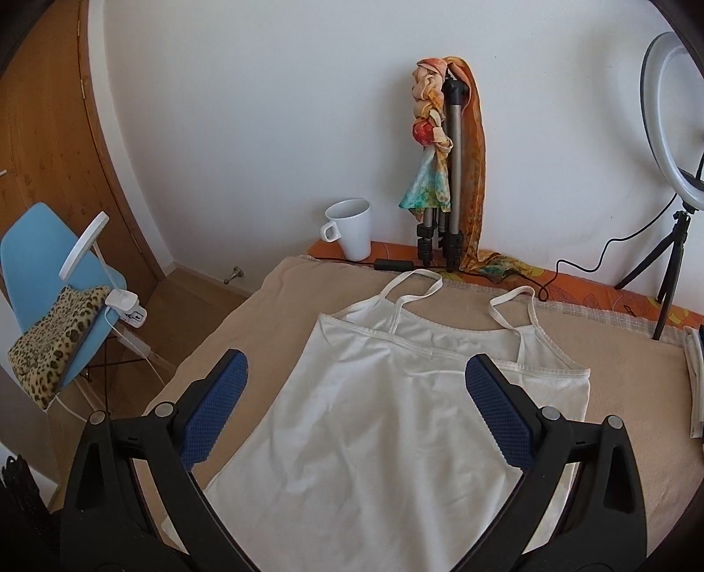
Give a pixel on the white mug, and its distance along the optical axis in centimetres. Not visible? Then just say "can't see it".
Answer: <349, 229>, 46 centimetres
